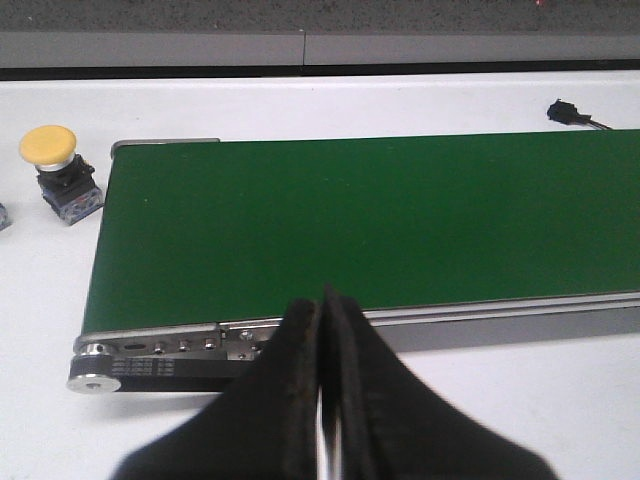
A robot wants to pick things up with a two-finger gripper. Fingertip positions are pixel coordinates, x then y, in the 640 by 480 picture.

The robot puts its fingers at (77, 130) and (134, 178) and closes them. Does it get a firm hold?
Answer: No

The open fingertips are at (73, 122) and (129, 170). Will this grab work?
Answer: No

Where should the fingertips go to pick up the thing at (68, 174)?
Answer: [[19, 185], [100, 155]]

